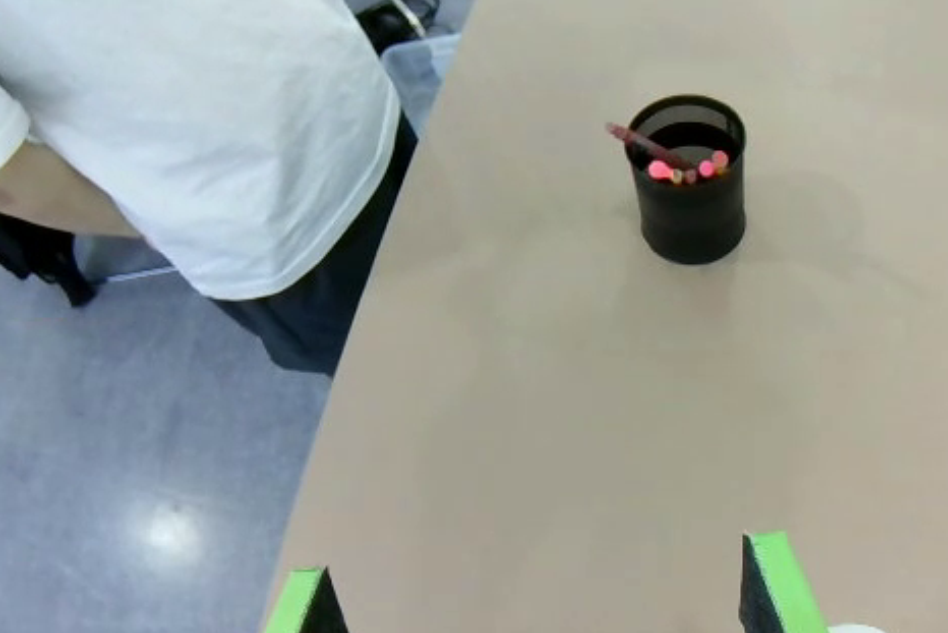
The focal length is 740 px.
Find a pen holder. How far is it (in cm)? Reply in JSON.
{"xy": [692, 222], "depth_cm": 49.8}
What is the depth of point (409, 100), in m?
2.010
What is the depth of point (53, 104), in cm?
49.7
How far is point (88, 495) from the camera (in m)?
1.785
